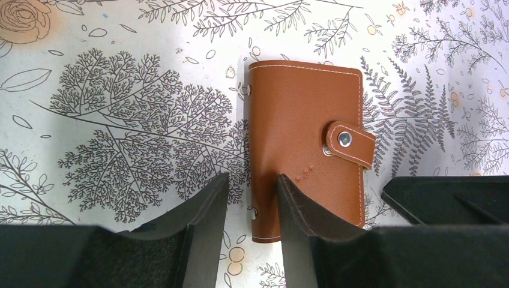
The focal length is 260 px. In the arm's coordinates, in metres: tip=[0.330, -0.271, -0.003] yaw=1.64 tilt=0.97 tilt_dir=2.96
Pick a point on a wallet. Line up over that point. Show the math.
Wallet: at (311, 144)
Spot straight below the gripper: (252, 179)
Error right in the picture ≈ 0.036 m
Error up in the picture ≈ 0.021 m
Picture right, in the arm's axes = (cos(yaw), sin(yaw)) = (cos(1.64), sin(1.64)) = (-0.069, 0.998)
Picture up, in the arm's axes = (-sin(yaw), cos(yaw)) = (-0.998, -0.069)
Move = error right × picture right + error up × picture up = 0.036 × (-0.069, 0.998) + 0.021 × (-0.998, -0.069) = (-0.023, 0.034) m
Goal = tip + move = (0.330, -0.271) + (-0.023, 0.034) = (0.307, -0.237) m
Distance to move = √((-0.023)² + 0.034²) = 0.041 m
Already lined up (within 0.02 m)? 0.041 ≥ 0.02, so no
